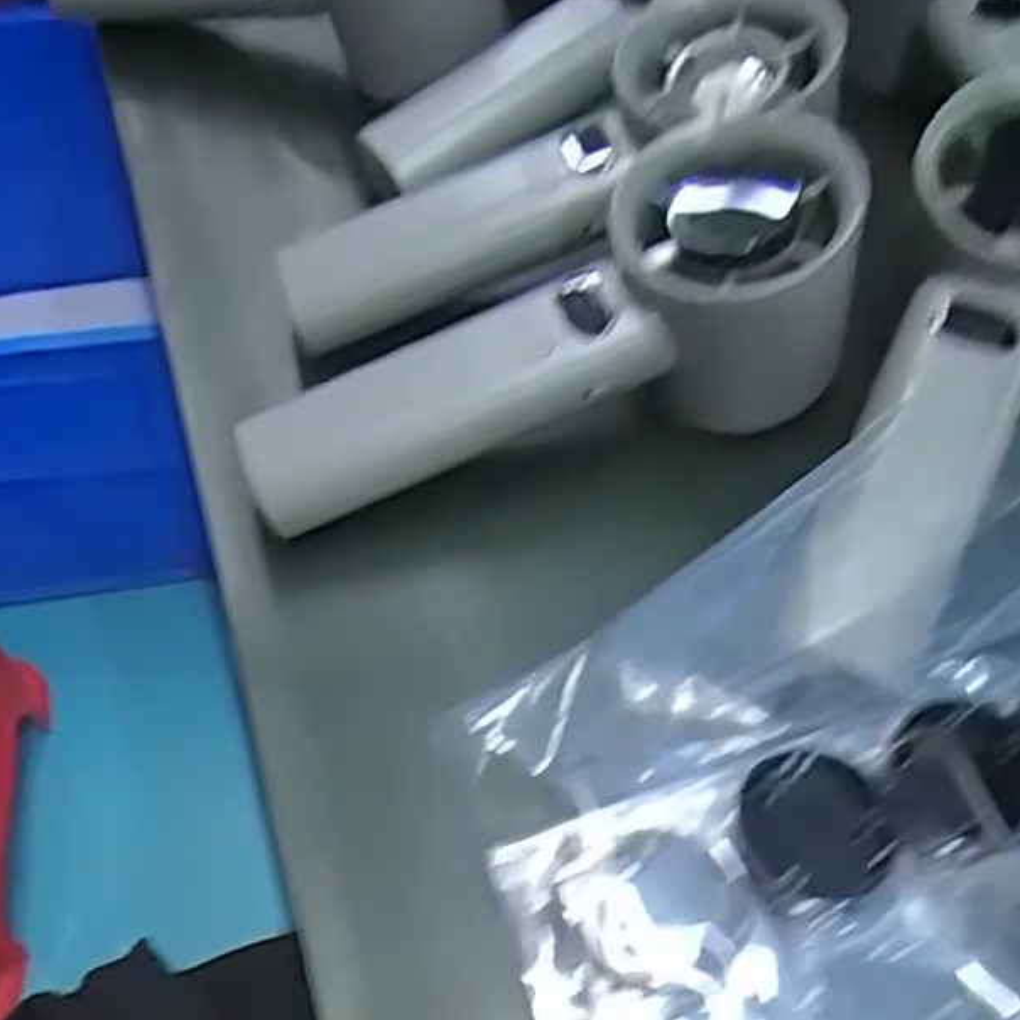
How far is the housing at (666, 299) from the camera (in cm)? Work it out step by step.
Edge pixels: (236, 433), (853, 290)
True size ≈ 16.1 cm
Size in the image = √((853 − 236)² + (433 − 290)²) = 633 px
Focal length ≈ 1080 px
Depth = focal length × true size ÷ size in the image = 1080 × 16.1 ÷ 633 = 27.5 cm
